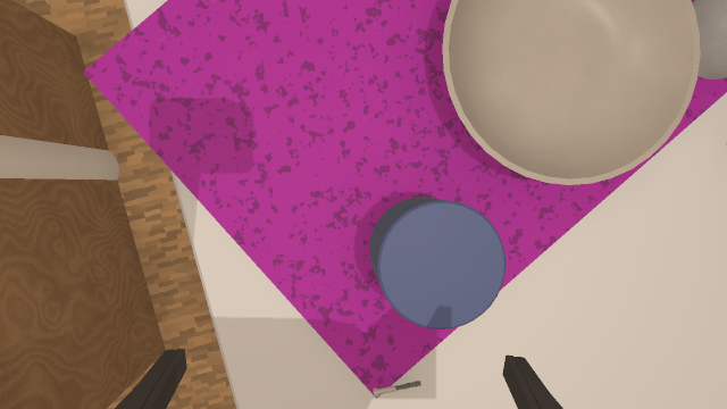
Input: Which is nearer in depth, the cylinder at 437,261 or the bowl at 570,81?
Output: The cylinder.
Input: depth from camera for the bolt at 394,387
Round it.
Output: ~10 inches.
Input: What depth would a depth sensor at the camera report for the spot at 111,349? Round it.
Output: ~27 inches.
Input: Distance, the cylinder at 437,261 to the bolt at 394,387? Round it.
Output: ~4 inches.
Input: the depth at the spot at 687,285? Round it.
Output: ~10 inches.
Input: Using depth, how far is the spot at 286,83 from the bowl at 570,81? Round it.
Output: ~6 inches.
